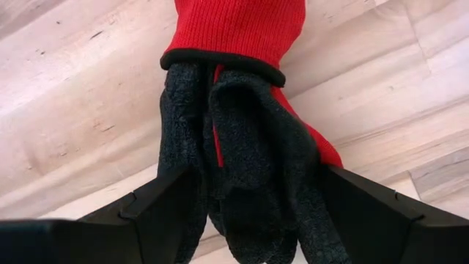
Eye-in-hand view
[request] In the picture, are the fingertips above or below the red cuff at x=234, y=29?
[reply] Below
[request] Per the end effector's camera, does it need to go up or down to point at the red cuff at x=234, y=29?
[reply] Up
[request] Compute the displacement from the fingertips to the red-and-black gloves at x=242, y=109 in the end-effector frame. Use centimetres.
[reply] Left: 0.8cm, up: 3.2cm, back: 0.2cm
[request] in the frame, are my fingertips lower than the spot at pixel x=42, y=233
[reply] No
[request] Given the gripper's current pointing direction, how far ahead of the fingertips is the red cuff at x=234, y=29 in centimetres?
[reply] 0.7cm
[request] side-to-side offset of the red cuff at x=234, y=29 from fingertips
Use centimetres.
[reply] Left: 1.1cm
